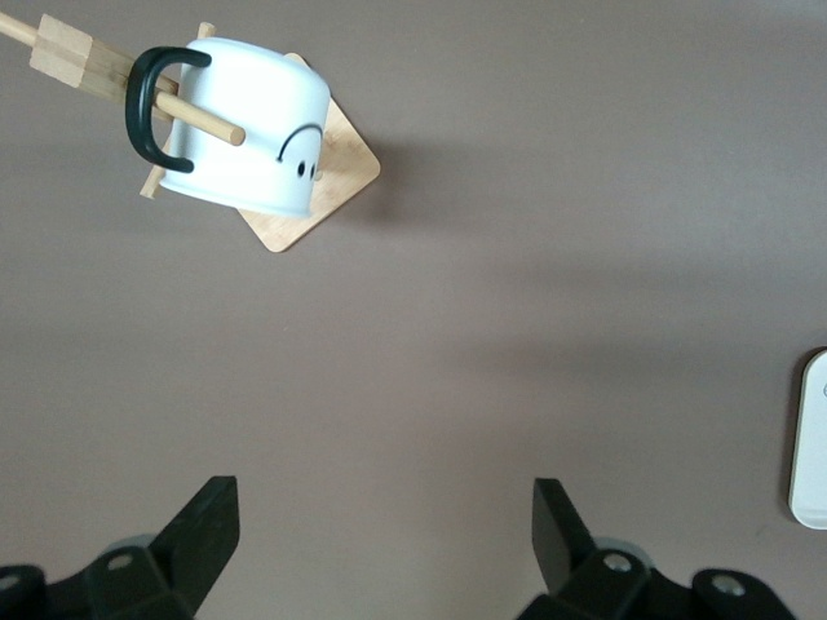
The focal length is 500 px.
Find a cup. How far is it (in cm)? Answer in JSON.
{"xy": [262, 91], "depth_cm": 26.5}
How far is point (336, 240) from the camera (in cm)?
58.0
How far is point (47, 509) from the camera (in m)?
0.662
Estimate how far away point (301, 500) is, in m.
0.637
